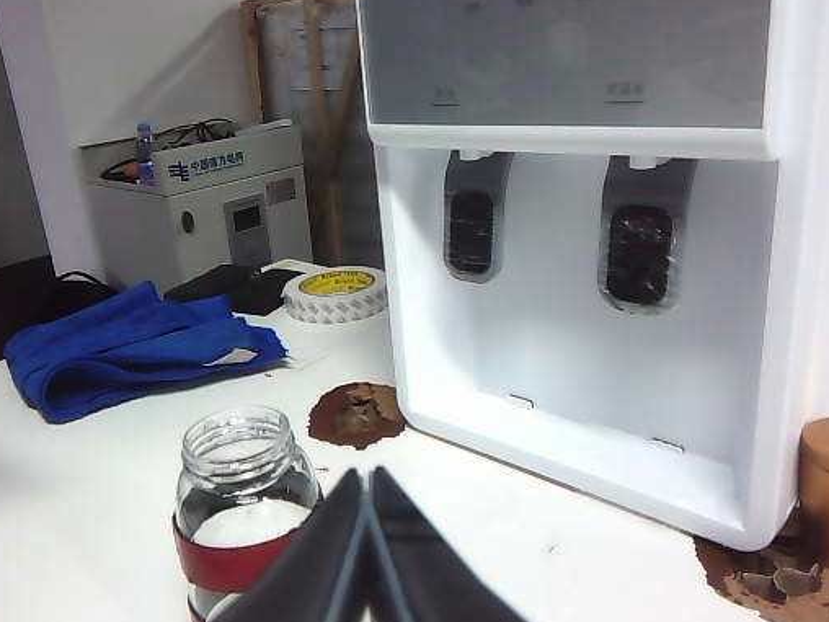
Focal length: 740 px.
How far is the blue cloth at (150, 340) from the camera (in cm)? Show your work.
Physical size ≈ 20.4 cm
Endpoints: (11, 377), (243, 316)
Size in pixels = √((243 − 11)² + (377 − 316)²) = 240 px
Depth = focal length × physical size ÷ size in pixels = 740 × 20.4 ÷ 240 = 62.9 cm
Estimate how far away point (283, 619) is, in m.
0.078
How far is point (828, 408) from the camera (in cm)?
39.6
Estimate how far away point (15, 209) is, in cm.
349.3
